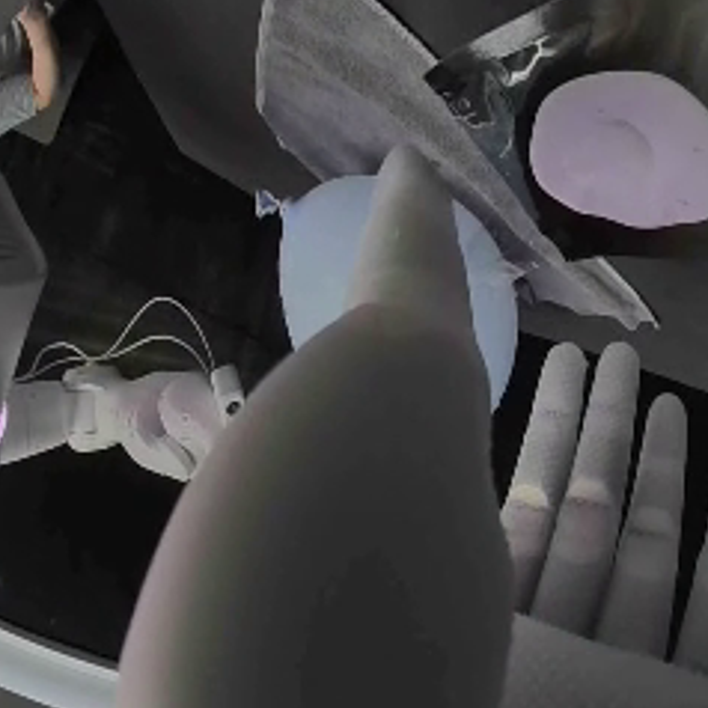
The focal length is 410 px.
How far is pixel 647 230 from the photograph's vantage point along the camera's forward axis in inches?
6.63

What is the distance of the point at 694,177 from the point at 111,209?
4.967 feet

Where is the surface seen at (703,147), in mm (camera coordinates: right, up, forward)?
(126, 68, 108)

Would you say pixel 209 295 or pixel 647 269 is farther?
pixel 209 295

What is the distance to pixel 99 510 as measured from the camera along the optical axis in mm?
1292

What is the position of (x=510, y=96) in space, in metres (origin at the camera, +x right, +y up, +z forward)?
(0.061, 0.088, 0.150)

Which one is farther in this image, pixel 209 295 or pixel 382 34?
pixel 209 295

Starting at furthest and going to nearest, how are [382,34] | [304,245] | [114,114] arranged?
[114,114], [304,245], [382,34]

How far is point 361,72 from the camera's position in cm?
22.5

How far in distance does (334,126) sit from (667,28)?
10.21 inches

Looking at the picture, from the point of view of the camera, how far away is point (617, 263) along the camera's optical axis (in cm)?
23.5

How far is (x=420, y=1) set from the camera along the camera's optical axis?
15.7cm

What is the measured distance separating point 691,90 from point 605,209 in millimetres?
82

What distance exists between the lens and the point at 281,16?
0.211 m

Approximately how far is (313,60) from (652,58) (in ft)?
0.652

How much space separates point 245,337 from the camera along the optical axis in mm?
1425

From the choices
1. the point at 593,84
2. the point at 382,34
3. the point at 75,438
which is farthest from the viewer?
the point at 75,438

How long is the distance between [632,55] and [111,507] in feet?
5.335

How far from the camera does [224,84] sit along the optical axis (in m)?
0.354

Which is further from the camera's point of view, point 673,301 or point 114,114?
point 114,114

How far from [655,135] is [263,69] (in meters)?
0.264

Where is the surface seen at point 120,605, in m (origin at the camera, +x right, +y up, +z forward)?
(-0.959, -0.746, 1.355)

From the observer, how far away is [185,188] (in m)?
1.304
